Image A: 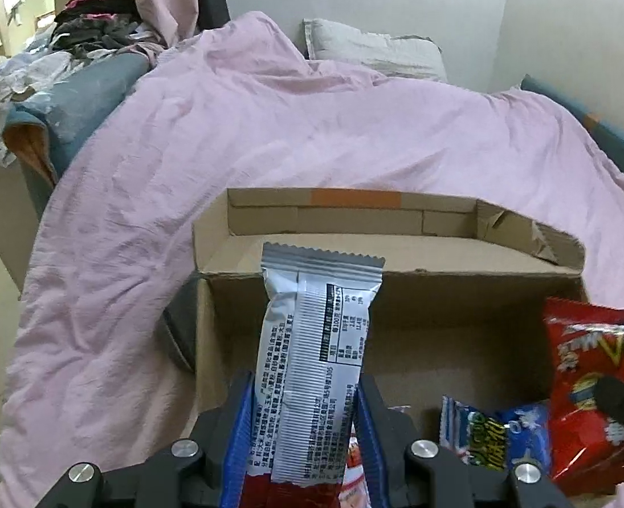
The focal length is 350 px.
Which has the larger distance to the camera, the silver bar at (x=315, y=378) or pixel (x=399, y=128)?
pixel (x=399, y=128)
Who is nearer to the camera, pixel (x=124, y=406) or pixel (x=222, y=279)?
pixel (x=222, y=279)
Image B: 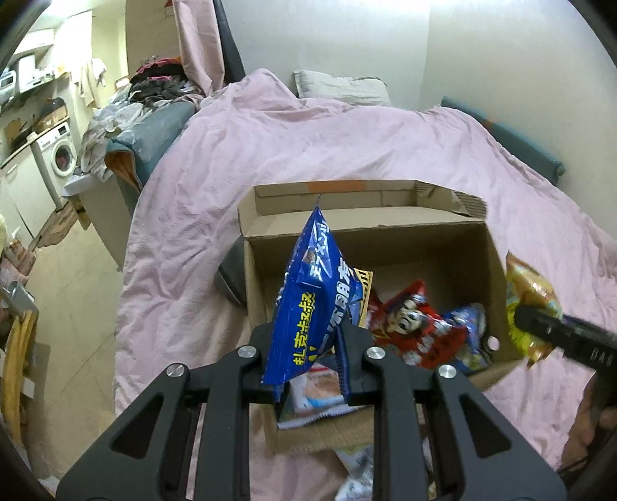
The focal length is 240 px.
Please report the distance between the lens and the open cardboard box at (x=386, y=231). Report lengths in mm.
218 millimetres
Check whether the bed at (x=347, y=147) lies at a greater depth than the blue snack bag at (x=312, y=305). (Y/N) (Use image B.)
Y
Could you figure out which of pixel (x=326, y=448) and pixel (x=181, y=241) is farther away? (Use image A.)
pixel (x=181, y=241)
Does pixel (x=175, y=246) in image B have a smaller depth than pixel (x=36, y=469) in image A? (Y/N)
N
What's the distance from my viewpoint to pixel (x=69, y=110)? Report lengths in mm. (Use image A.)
325 millimetres
